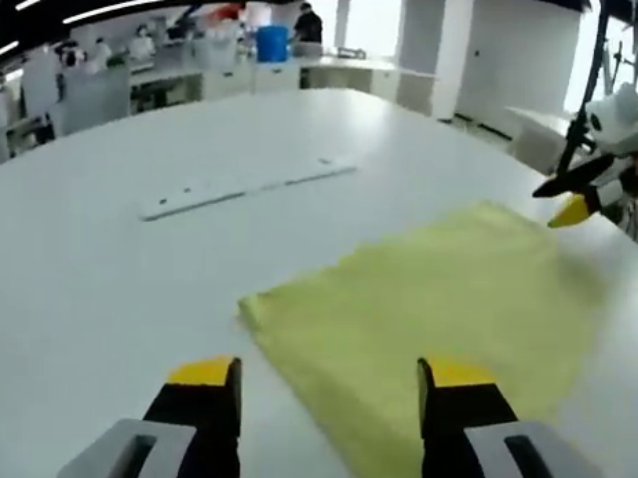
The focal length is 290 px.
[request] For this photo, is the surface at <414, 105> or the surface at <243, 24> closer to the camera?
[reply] The surface at <414, 105>
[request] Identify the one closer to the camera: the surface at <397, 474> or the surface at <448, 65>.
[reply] The surface at <397, 474>
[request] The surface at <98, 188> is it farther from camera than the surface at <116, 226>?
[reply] Yes
